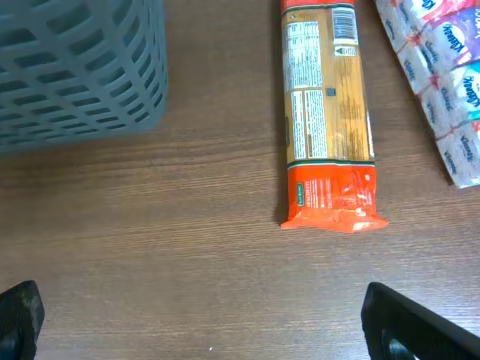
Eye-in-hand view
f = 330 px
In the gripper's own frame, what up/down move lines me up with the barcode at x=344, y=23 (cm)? 8.0 centimetres up
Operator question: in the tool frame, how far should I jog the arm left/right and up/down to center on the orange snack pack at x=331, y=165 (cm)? 12.5 centimetres right, 4.9 centimetres down
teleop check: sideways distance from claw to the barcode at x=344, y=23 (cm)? 15.4 centimetres right
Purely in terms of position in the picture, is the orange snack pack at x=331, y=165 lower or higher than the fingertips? higher
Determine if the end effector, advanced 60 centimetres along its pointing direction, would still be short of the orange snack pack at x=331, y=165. no
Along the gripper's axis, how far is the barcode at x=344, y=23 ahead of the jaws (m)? around 0.326 metres
